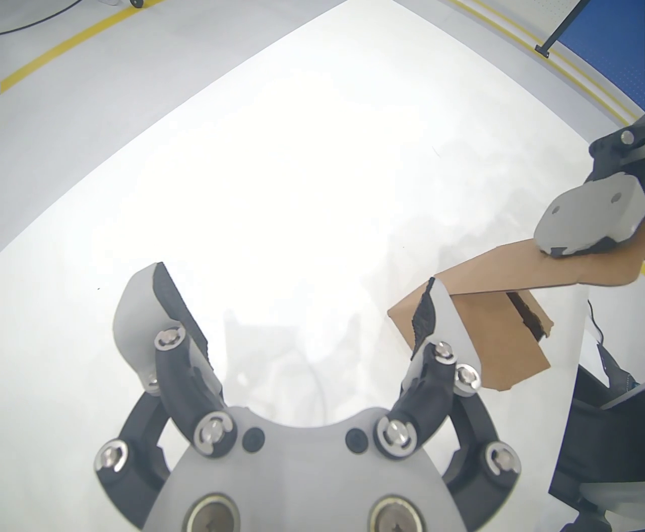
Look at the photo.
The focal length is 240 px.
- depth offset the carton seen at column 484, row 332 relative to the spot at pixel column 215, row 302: -5.6 cm
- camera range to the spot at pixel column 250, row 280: 22.9 cm
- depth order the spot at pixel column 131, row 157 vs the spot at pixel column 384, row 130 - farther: The spot at pixel column 384, row 130
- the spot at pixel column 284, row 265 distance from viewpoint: 24.0 cm
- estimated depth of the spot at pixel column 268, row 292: 22.9 cm
